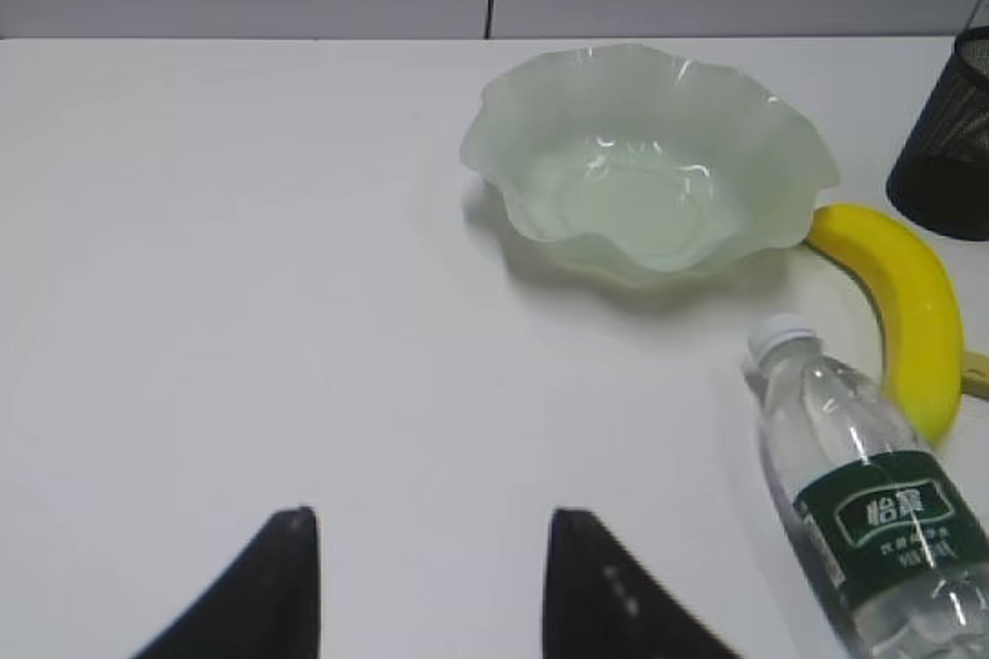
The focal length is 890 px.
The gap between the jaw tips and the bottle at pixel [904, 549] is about 29 cm.
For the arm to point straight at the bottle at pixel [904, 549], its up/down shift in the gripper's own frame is 12 cm down.
